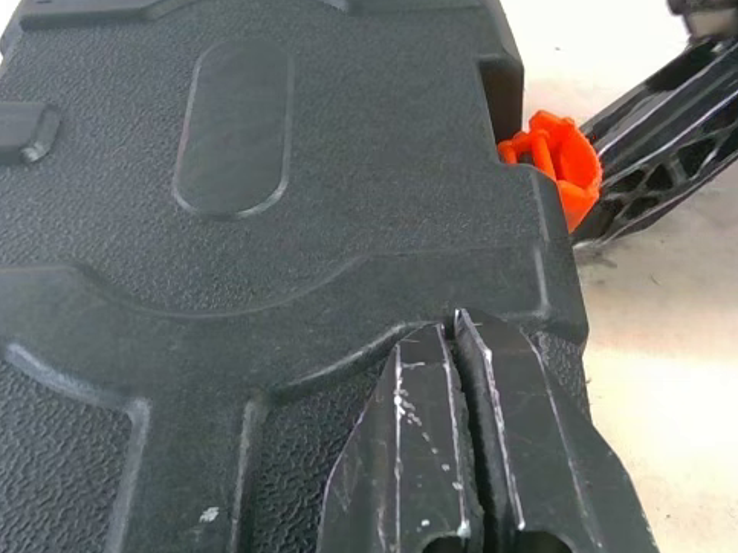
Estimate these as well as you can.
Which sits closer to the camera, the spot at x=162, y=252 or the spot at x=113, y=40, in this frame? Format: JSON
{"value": "spot at x=162, y=252"}
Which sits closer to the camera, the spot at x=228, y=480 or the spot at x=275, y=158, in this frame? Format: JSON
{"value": "spot at x=228, y=480"}
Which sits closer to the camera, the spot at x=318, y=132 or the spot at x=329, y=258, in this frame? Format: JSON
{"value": "spot at x=329, y=258"}
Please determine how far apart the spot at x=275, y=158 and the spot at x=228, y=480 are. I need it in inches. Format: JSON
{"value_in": 2.9}
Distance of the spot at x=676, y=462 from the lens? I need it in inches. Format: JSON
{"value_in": 5.2}
